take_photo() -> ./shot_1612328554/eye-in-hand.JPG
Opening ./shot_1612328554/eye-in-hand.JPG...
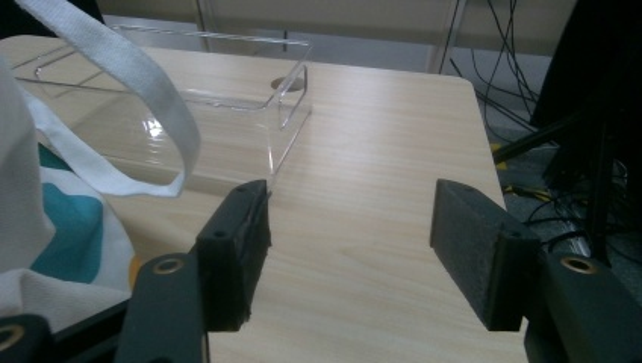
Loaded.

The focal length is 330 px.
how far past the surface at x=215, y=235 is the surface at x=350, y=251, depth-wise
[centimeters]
Roughly 17.5 cm.
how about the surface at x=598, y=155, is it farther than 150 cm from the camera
Nope.
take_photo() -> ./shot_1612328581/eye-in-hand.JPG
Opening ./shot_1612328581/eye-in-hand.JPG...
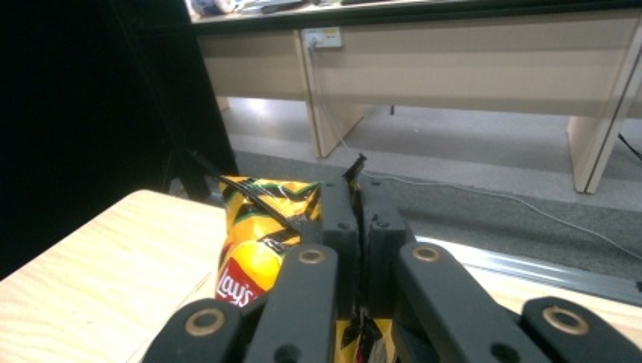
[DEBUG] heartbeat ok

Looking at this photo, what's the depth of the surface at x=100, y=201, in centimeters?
Roughly 124.0 cm.
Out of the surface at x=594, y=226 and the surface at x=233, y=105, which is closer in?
The surface at x=594, y=226.
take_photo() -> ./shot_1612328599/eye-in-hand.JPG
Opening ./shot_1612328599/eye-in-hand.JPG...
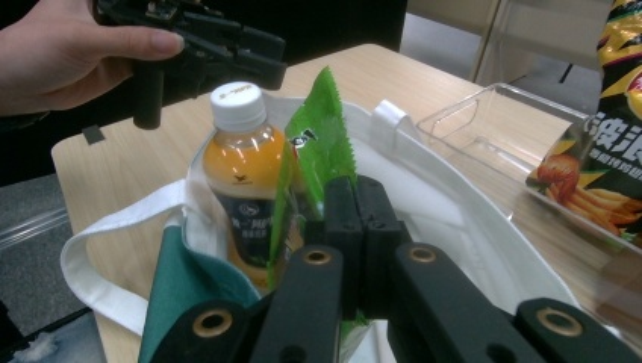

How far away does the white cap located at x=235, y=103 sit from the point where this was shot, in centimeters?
Roughly 18.0 cm.
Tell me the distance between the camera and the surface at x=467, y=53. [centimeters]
Roughly 213.3 cm.
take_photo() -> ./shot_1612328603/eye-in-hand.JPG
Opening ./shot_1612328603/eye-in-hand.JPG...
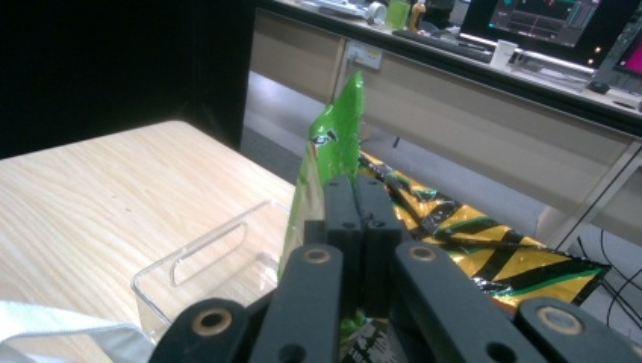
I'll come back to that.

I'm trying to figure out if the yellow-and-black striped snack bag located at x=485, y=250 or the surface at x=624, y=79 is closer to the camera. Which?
The yellow-and-black striped snack bag located at x=485, y=250.
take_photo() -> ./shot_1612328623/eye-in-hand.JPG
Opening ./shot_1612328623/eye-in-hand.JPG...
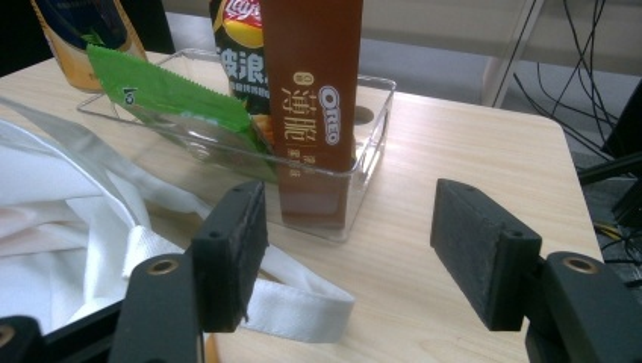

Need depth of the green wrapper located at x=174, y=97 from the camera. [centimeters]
Roughly 20.3 cm.
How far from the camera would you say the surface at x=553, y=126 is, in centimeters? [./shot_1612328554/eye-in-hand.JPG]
Roughly 111.5 cm.
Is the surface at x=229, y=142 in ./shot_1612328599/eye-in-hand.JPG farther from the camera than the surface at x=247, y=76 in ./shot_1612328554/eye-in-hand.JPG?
Nope.
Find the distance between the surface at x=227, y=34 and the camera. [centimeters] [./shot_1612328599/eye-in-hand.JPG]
Roughly 29.5 cm.
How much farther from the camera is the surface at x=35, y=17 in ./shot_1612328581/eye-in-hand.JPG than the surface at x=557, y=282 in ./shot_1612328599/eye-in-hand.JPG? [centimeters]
84.7 cm.
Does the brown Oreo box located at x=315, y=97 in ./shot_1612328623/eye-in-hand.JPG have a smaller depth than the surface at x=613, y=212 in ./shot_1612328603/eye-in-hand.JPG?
Yep.
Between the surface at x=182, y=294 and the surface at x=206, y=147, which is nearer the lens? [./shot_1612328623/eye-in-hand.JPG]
The surface at x=182, y=294.
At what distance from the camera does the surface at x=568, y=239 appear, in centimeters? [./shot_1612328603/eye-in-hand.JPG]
Roughly 132.0 cm.
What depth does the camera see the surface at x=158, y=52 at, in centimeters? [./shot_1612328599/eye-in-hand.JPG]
Roughly 23.0 cm.
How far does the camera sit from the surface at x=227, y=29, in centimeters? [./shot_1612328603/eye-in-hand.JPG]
Roughly 125.2 cm.
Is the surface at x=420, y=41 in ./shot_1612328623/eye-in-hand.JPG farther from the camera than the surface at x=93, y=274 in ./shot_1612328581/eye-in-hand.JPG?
Yep.
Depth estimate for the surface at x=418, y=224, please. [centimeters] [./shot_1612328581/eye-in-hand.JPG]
Roughly 134.7 cm.
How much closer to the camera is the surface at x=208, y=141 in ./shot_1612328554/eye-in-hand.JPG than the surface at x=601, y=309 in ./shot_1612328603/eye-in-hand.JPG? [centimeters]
100.4 cm.
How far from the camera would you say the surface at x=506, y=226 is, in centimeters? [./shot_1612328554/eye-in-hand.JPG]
Roughly 7.1 cm.
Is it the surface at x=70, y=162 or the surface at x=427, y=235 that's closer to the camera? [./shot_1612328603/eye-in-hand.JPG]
The surface at x=427, y=235.
